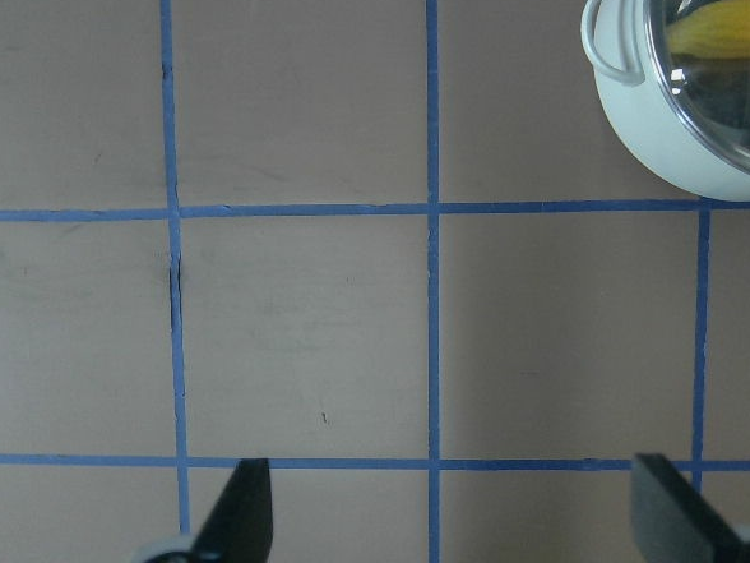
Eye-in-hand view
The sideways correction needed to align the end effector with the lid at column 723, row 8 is 22 cm right.
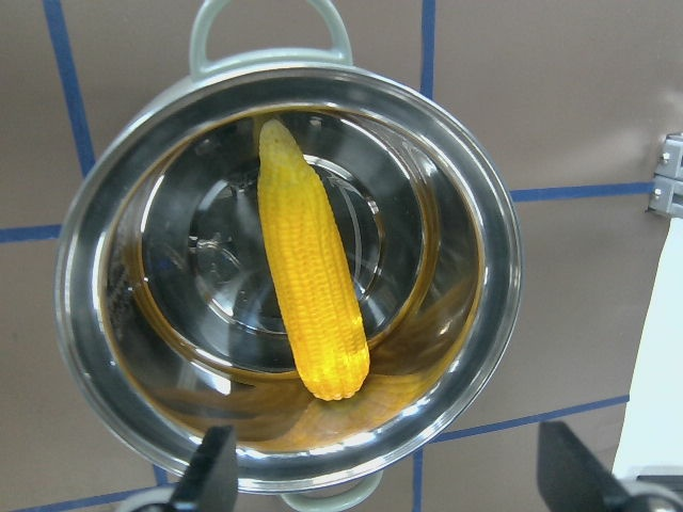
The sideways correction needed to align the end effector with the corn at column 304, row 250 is 4 cm left.
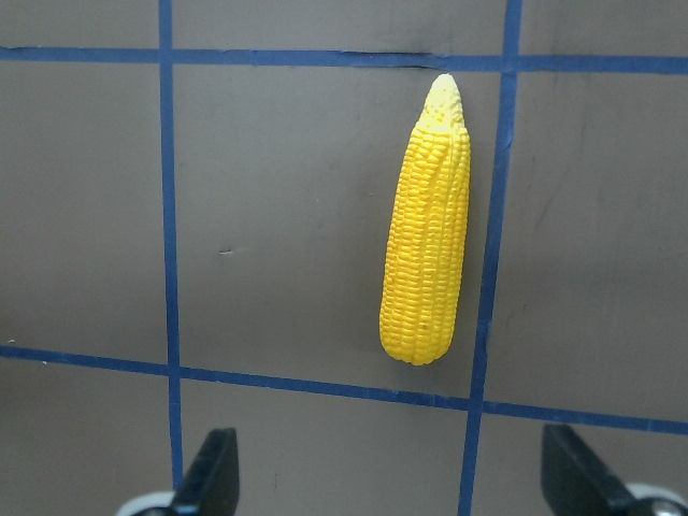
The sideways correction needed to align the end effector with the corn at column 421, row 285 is 3 cm right.
